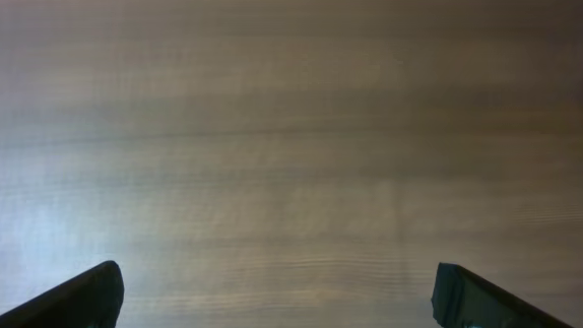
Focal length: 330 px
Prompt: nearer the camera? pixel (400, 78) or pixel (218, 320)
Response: Closer: pixel (218, 320)

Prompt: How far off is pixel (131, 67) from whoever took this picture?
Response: Somewhere near 13.5 inches.

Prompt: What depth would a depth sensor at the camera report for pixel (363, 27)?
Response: About 14.3 inches.

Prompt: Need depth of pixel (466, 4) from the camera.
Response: Pixel (466, 4) sits about 14.9 inches away.

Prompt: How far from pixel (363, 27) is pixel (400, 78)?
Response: Roughly 2.9 inches.

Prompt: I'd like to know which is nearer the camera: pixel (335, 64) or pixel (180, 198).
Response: Pixel (180, 198), I think.

